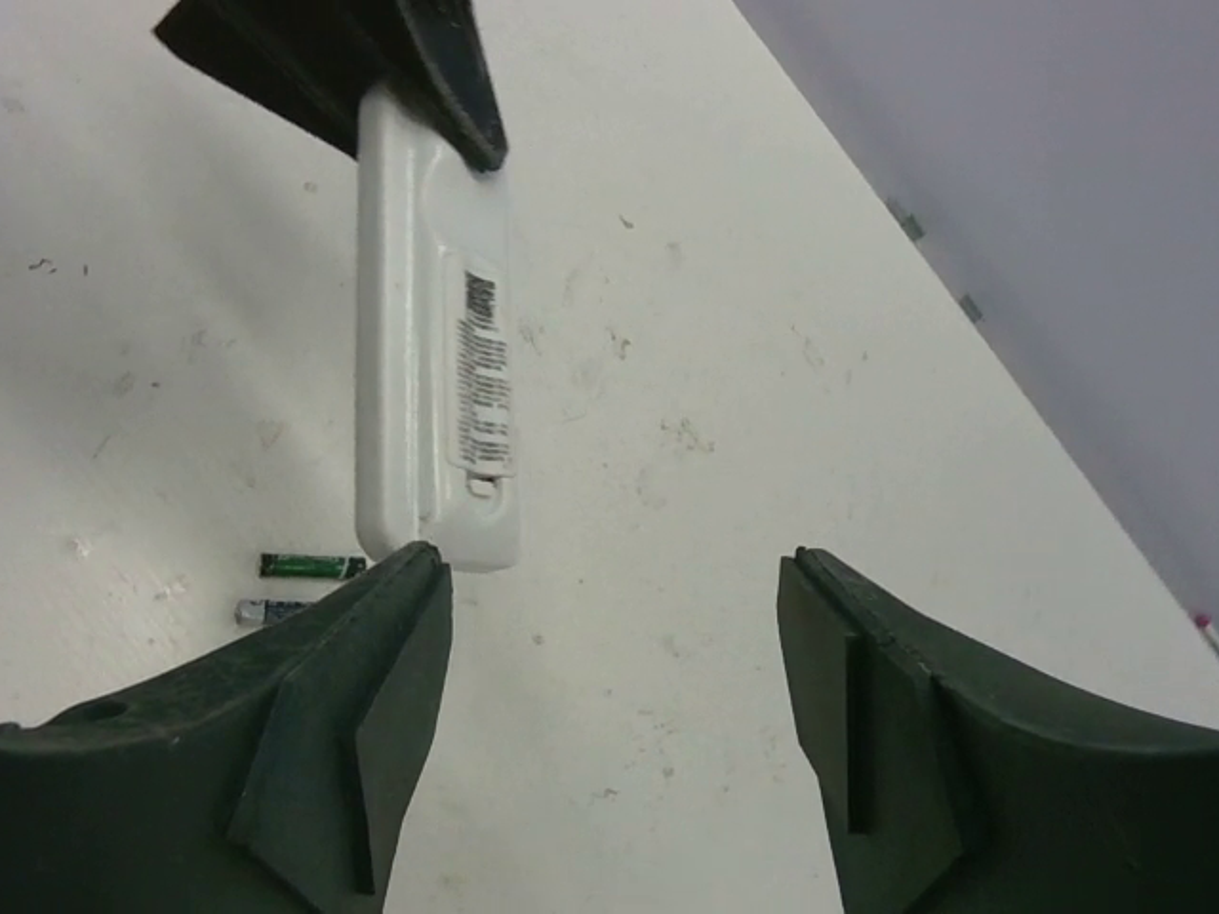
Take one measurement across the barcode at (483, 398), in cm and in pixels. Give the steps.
Real size ≈ 5.2 cm
Endpoints: (483, 278), (483, 473)
Apparent size = 473 - 278 = 195 px
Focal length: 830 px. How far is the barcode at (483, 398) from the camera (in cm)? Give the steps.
Depth = focal length · real size / apparent size = 830 · 5.2 / 195 = 22.1 cm
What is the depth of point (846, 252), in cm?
65.9
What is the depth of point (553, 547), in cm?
41.7
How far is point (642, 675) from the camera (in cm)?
41.4
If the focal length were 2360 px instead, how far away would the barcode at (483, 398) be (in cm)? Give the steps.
Depth = focal length · real size / apparent size = 2360 · 5.2 / 195 = 62.9 cm
